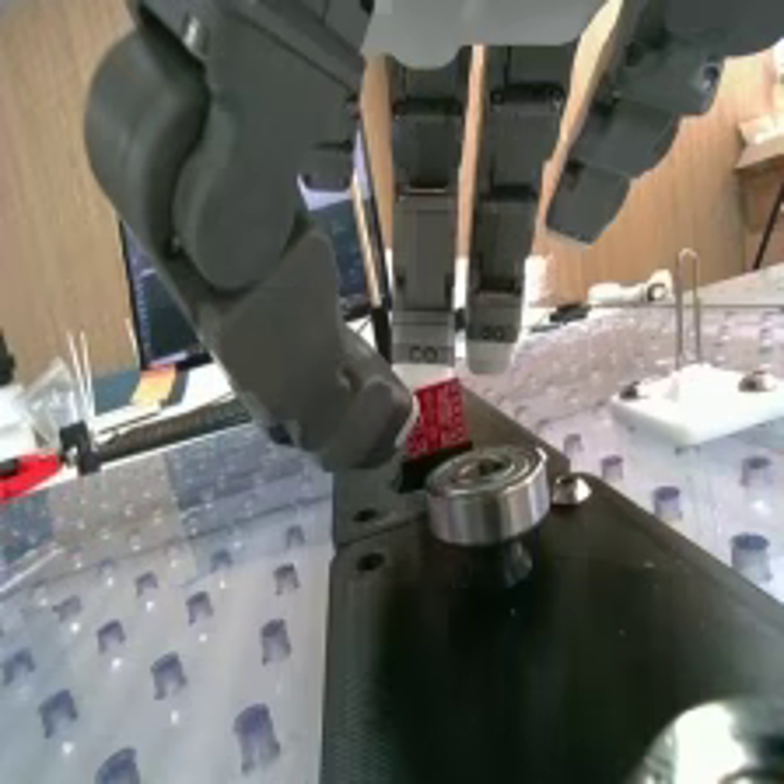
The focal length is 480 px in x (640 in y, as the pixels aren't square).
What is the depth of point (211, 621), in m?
0.125
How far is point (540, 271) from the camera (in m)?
1.147
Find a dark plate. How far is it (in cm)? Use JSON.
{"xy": [523, 649], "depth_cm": 7.5}
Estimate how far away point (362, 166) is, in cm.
98.0
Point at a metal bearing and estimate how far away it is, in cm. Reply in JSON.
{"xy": [488, 495], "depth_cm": 8.5}
